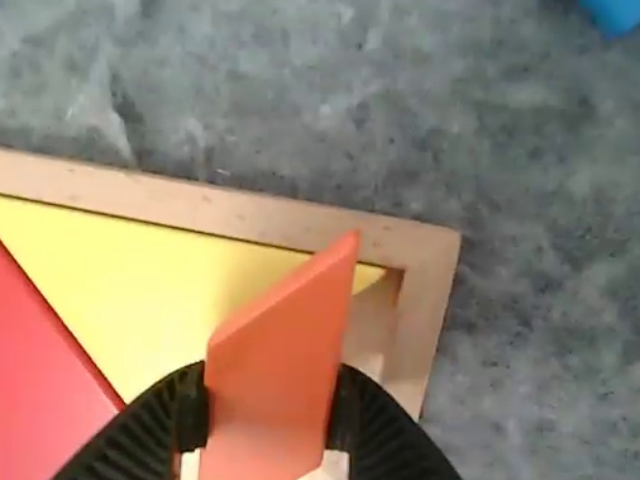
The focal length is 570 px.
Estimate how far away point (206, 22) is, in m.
0.124
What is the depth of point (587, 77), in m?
0.116
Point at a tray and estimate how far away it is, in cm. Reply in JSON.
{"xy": [419, 305], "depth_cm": 12.4}
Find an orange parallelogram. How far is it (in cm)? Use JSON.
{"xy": [275, 374], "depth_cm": 11.1}
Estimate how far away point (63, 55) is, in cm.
13.1
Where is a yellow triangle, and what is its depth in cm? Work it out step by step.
Pixel: (148, 285)
Edges: (109, 382), (139, 221)
Size in pixels = sqrt((139 - 109)^2 + (382 - 221)^2) = 164 px
Real size ≈ 4.1 cm
Distance = focal length * real size / size in pixels = 570 * 4.1 / 164 = 14.2 cm
